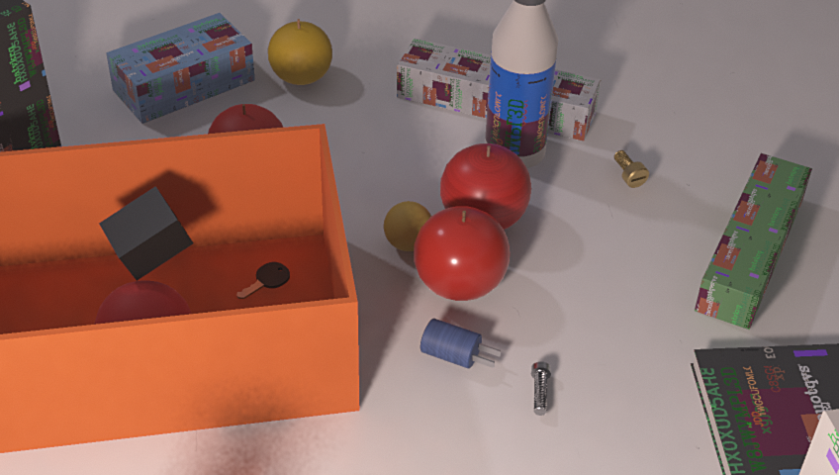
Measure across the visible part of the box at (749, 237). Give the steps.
Actual size ≈ 4.7 cm
Opposite edges: (727, 228), (781, 250)
Apparent size = √((781 − 727)² + (250 − 228)²) = 58 px
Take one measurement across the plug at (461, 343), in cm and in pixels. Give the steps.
Actual size ≈ 2.8 cm
Opposite edges: (454, 364), (466, 330)
Apparent size = √((466 − 454)² + (364 − 330)²) = 36 px
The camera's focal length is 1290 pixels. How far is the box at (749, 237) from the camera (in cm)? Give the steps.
Distance from the camera = focal length × actual size / apparent size = 1290 × 4.7 / 58 = 104.5 cm
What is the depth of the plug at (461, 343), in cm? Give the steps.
Distance from the camera = focal length × actual size / apparent size = 1290 × 2.8 / 36 = 100.3 cm
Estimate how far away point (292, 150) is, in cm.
104.4
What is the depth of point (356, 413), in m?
0.976
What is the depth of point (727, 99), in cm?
127.0
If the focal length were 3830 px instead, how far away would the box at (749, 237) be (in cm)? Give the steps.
Distance from the camera = focal length × actual size / apparent size = 3830 × 4.7 / 58 = 310.4 cm
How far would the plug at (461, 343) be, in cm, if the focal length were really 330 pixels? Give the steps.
Distance from the camera = focal length × actual size / apparent size = 330 × 2.8 / 36 = 25.7 cm
